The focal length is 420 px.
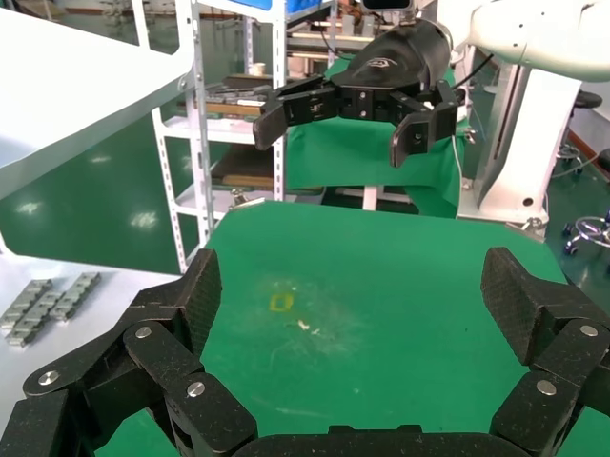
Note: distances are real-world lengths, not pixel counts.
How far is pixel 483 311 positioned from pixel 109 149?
10.078ft

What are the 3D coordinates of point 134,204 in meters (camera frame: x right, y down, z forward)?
(-0.983, -0.140, 2.438)

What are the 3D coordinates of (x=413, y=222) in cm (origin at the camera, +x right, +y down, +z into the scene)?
(20.4, -1.2, 77.4)

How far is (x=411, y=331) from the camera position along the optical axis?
1.791 ft

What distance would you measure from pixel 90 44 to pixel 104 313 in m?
0.427

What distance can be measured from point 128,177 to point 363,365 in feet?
8.385

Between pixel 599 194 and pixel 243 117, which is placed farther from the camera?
pixel 599 194

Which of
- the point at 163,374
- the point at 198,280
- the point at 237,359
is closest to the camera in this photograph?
the point at 163,374

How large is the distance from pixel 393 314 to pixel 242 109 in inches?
45.37

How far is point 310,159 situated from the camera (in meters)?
1.389

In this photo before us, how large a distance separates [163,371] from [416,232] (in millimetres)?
691

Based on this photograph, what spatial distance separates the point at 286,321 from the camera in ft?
1.826

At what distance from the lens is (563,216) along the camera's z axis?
247.4cm

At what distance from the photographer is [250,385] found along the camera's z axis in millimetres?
472

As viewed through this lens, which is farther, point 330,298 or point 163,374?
point 330,298

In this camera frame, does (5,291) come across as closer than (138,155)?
Yes

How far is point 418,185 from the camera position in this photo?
1.388 m

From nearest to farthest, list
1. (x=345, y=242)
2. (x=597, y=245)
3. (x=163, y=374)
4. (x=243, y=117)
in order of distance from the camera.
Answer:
(x=163, y=374)
(x=345, y=242)
(x=243, y=117)
(x=597, y=245)

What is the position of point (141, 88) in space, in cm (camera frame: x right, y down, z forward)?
(-21.7, -18.7, 56.1)

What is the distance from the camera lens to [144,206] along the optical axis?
241.5cm

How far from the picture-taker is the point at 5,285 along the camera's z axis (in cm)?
77.3

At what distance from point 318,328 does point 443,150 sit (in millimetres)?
969

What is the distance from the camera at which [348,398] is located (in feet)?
1.511
